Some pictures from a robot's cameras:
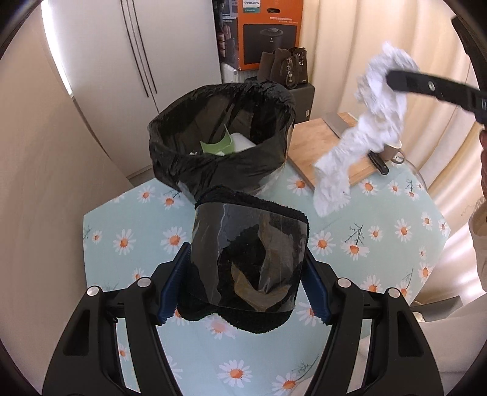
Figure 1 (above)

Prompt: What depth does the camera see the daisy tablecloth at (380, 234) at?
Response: 34.5 centimeters

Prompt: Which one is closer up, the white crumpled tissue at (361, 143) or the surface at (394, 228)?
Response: the white crumpled tissue at (361, 143)

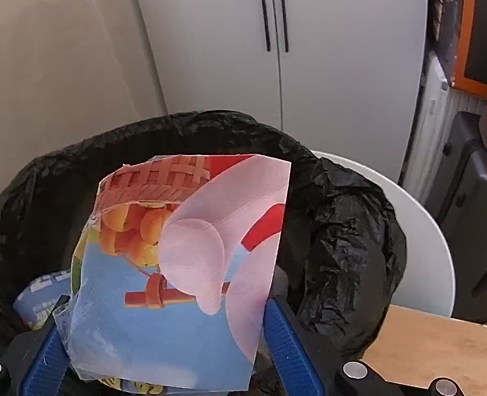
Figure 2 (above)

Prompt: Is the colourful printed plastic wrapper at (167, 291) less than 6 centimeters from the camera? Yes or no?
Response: no

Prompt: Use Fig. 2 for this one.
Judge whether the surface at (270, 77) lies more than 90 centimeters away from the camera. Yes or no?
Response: yes

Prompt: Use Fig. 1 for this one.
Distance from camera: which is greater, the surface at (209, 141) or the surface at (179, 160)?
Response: the surface at (209, 141)

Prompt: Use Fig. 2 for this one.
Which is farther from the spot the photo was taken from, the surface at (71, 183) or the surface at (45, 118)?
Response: the surface at (45, 118)

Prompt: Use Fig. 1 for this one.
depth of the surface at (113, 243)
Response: 36.0 centimeters

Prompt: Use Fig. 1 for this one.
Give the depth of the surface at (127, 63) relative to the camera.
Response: 74.7 centimeters

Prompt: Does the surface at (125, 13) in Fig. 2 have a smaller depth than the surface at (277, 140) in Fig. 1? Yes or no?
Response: no

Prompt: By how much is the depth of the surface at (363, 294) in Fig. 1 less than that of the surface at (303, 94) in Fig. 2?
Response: 113.6 centimeters

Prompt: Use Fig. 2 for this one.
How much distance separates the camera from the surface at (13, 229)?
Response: 21.1 centimeters

